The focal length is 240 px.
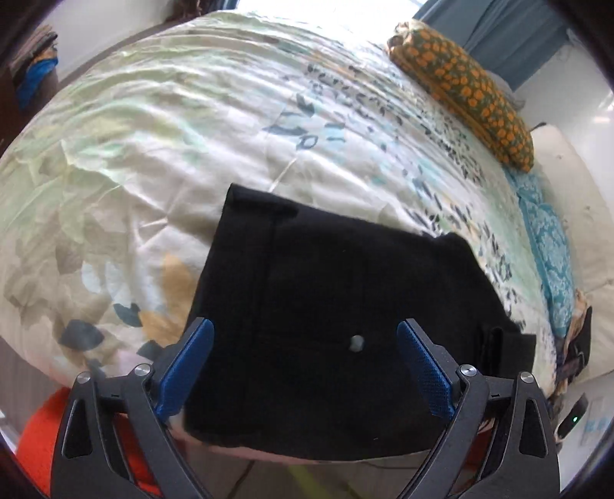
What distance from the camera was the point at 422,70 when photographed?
0.67 metres

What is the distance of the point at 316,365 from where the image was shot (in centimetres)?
13.6

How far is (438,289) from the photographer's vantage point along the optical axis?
0.723 ft

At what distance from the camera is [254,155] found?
0.753 ft

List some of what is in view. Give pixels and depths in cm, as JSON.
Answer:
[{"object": "pants", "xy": [344, 326], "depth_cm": 15.1}]

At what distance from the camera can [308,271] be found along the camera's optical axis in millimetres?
150

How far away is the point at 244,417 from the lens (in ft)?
0.36

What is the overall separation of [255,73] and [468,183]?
55.3 centimetres

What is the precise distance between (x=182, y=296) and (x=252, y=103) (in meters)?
0.26

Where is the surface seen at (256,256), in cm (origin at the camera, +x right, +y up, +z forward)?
(-2.9, -0.1, 14.0)

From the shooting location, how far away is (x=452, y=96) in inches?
28.28

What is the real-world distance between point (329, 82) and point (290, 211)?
1.230ft

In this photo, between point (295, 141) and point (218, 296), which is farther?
point (295, 141)

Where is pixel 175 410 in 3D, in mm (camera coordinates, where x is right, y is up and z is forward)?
(-44, -54, 59)

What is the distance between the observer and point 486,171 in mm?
673

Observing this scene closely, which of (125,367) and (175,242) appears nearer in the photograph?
(125,367)

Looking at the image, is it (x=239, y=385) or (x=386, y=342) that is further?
(x=386, y=342)

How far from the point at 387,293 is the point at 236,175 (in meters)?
0.17
